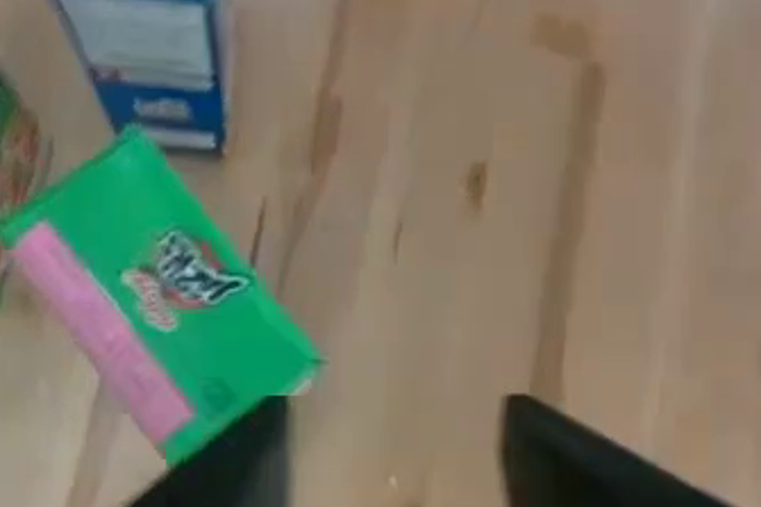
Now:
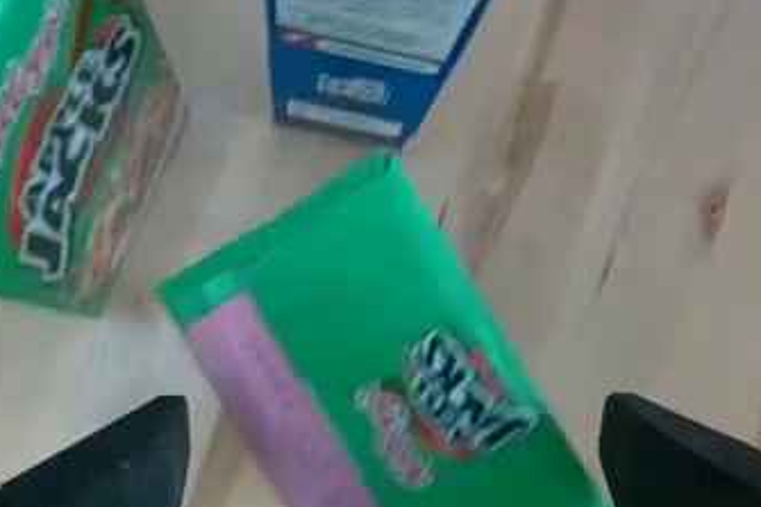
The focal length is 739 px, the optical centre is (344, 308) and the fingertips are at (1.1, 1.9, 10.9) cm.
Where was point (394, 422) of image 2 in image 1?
[150, 290]
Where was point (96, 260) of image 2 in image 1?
out of view
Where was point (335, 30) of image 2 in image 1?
[129, 63]
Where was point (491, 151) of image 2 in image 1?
[296, 154]
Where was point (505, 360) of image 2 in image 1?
[227, 251]
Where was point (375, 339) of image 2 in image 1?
[134, 241]
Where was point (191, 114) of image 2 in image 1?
[56, 153]
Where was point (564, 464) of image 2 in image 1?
[268, 310]
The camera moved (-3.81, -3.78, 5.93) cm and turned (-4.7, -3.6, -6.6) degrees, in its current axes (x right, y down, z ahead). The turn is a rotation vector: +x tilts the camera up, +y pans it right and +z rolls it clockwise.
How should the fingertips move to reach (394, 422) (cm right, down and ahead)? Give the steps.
In image 1: (150, 290)
Lens distortion: small
With the camera's turn undone = (150, 290) rotated by (4.7, 3.6, 6.6) degrees = (205, 210)
Parallax in y = 210 - 422 = -212 px
Pixels from centre = 210 - 308 = -98 px
Depth = (focal length * move down - pixels from centre * move ahead) / parallax = (739 * (-3.78) - (-98) * 5.93) / (-212) = (-2793.42 - (-581.14)) / (-212) = -2212.28 / (-212) = 10.4 cm
Right of the camera = (x - centre x) * depth / focal length = (394 - 344) * 10.4 / 739 = 0.7 cm
Down from the camera = (y - centre y) * depth / focal length = (422 - 308) * 10.4 / 739 = 1.6 cm
From the fingertips = (right, down, depth) - fingertips = (0.7, 1.6, 10.4) - (1.1, 1.9, 10.9) = (-0.4, -0.3, -0.5) cm
Between the fingers? yes
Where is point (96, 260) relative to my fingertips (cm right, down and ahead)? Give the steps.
In image 1: out of view, so can't triangulate
Estimated depth ≈ 19.8 cm
Right of the camera = (x - centre x) * depth / focal length = (96 - 344) * 19.8 / 739 = -6.6 cm
Down from the camera = (y - centre y) * depth / focal length = (260 - 308) * 19.8 / 739 = -1.3 cm
From the fingertips = (right, down, depth) - fingertips = (-6.6, -1.3, 19.8) - (1.1, 1.9, 10.9) = (-7.7, -3.2, 8.9) cm
Between the fingers? no
